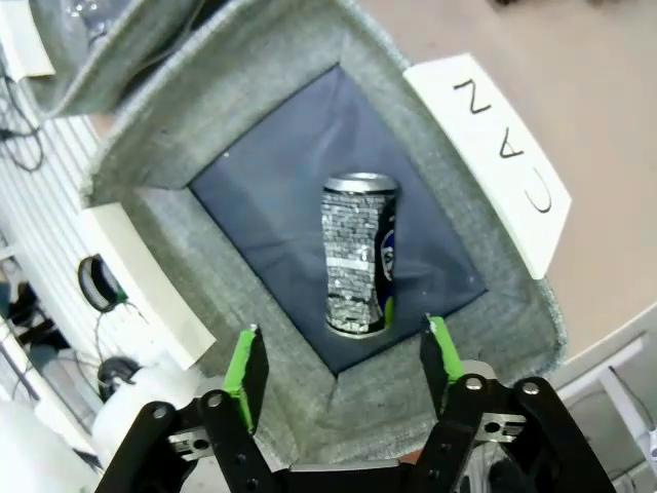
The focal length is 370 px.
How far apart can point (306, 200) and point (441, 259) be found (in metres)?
0.103

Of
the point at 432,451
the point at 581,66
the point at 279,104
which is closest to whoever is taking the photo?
the point at 432,451

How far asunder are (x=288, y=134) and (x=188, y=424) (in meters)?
0.209

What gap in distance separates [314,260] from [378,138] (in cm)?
9.8

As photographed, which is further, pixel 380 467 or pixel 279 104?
pixel 279 104

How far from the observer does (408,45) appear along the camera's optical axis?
8.35 inches

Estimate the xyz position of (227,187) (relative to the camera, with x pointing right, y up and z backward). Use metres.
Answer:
(-0.073, 0.054, -0.277)

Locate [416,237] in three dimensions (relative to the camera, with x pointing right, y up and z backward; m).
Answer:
(0.064, 0.014, -0.249)

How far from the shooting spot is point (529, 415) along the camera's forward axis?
0.085 meters

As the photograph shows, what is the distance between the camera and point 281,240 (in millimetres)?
276

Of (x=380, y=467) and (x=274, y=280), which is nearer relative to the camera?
(x=380, y=467)

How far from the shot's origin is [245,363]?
0.407 ft

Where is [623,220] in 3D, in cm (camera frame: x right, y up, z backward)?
(19.6, 2.5, -18.7)

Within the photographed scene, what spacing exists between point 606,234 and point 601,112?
0.080 meters

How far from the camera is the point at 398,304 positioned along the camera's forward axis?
0.877 ft

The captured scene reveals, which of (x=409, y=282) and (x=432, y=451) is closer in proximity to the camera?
(x=432, y=451)

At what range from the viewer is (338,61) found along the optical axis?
22.7 cm

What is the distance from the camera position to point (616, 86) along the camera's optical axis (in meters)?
0.167

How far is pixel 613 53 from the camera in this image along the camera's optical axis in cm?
16.1

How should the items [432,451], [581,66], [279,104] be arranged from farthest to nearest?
[279,104], [581,66], [432,451]

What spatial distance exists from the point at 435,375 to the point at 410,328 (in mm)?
151

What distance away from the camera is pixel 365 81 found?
0.225m

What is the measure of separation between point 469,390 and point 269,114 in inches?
8.87
